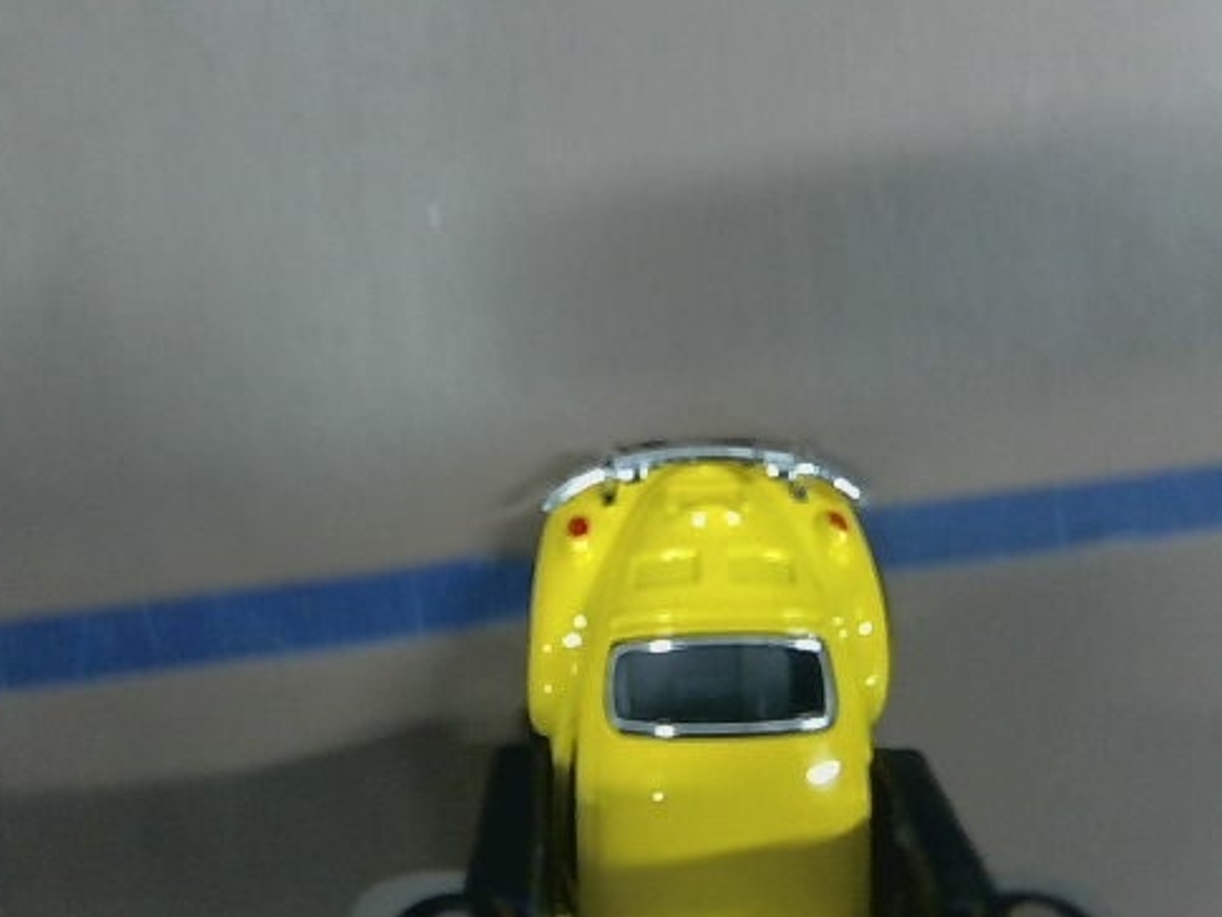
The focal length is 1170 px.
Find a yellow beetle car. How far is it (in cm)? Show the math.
Position in the image: (711, 620)
Opposite edges: (532, 721), (873, 721)
Span in pixels = 873 - 532 = 341 px
Physical span ≈ 4.0 cm
Depth = focal length × physical span / span in pixels = 1170 × 4.0 / 341 = 13.7 cm
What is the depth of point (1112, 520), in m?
0.17
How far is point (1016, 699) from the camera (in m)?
0.17
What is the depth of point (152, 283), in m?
0.15
